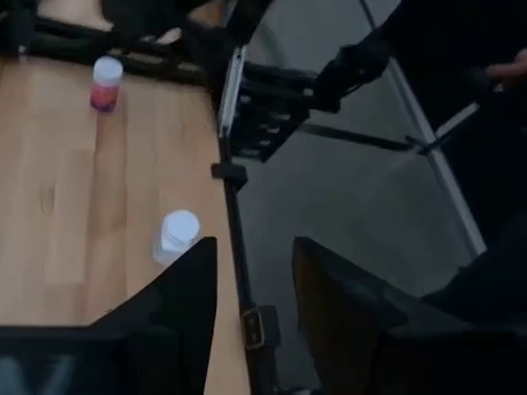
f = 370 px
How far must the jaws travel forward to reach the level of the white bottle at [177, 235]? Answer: ~289 millimeters
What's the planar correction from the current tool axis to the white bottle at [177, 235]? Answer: 65 millimeters left; 139 millimeters down
